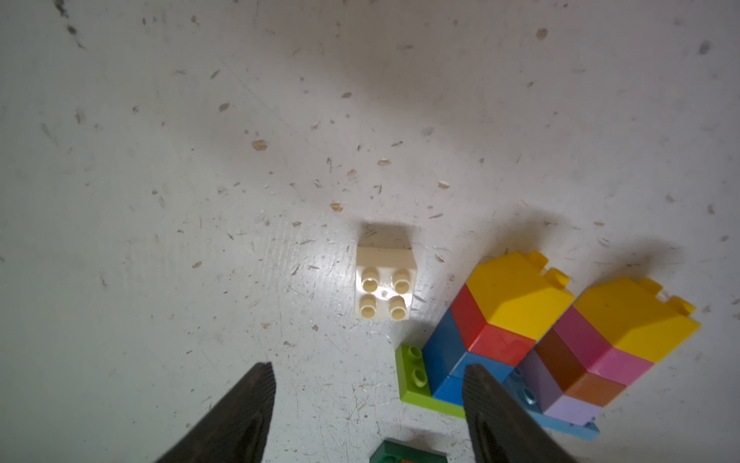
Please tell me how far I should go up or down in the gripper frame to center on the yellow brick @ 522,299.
Up by 0.6 cm
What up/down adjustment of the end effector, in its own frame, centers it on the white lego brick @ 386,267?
Up by 1.5 cm
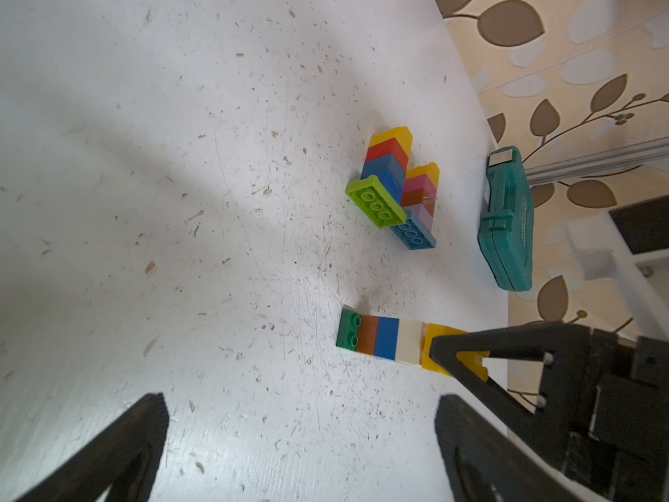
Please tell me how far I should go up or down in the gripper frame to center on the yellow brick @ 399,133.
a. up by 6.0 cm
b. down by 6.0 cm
a
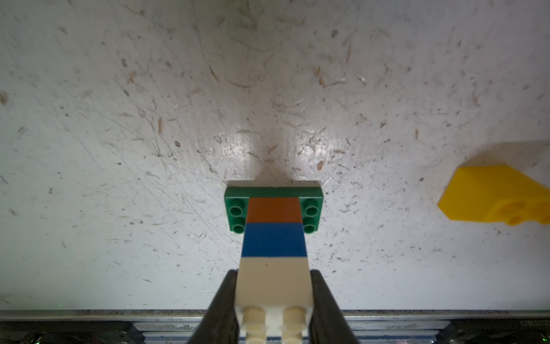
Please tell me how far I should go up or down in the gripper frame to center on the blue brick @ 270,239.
Up by 1.8 cm
